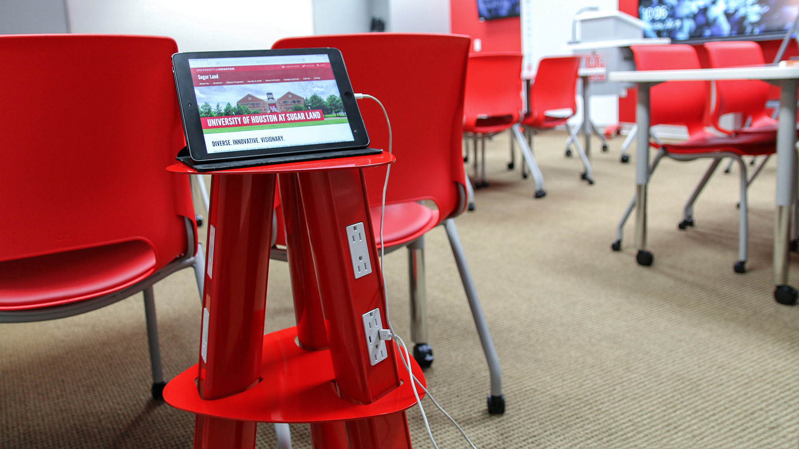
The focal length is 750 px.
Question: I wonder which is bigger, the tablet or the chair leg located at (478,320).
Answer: chair leg

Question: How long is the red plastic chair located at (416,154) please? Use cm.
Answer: 73.2

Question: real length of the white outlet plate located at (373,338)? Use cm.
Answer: 7.3

